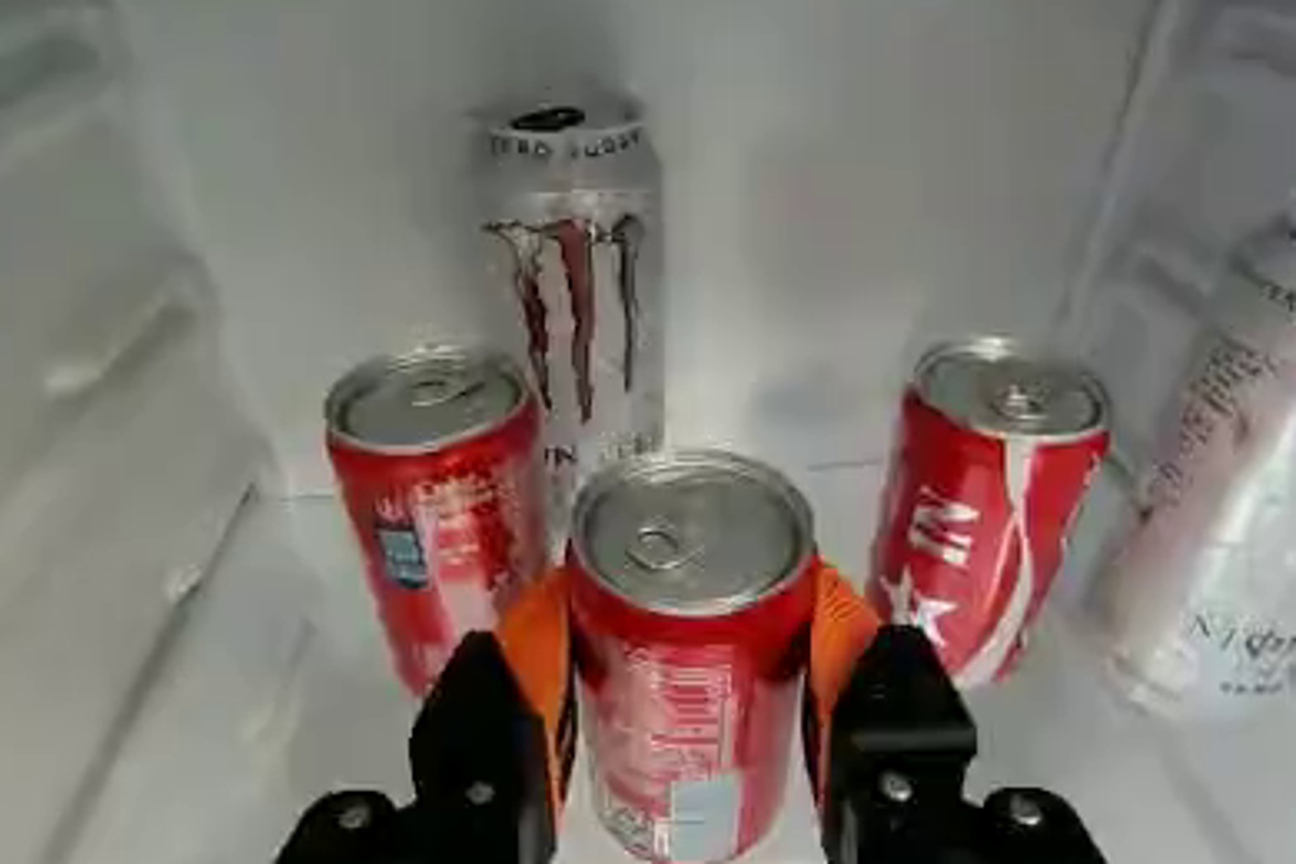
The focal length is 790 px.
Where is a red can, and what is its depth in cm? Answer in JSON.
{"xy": [433, 433], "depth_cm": 19.5}
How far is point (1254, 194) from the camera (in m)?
0.270
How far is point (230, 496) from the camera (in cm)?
31.6
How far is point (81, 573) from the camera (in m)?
0.229
